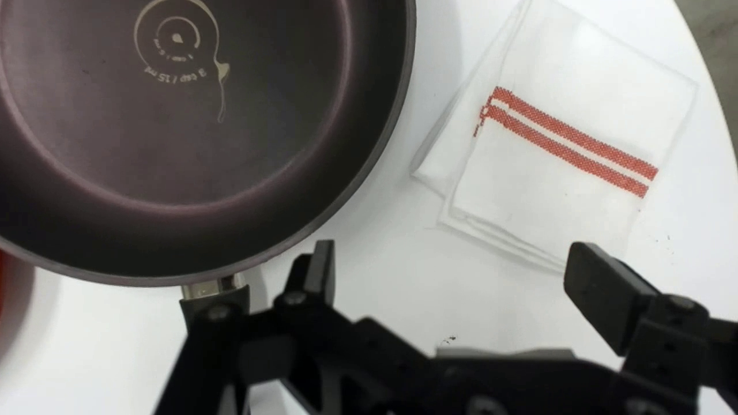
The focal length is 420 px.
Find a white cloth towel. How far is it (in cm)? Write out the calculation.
Location: (554, 140)
Edge pixels: (497, 247), (618, 41)
Span in pixels = sqrt((618 - 497)^2 + (247 - 41)^2) = 239 px
True span: about 17.8 cm
Depth = focal length * true span / span in pixels = 420 * 17.8 / 239 = 31.3 cm
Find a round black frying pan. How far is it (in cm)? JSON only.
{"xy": [200, 111], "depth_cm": 30.1}
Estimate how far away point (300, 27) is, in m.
0.301
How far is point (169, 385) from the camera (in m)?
0.083
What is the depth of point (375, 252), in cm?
32.6
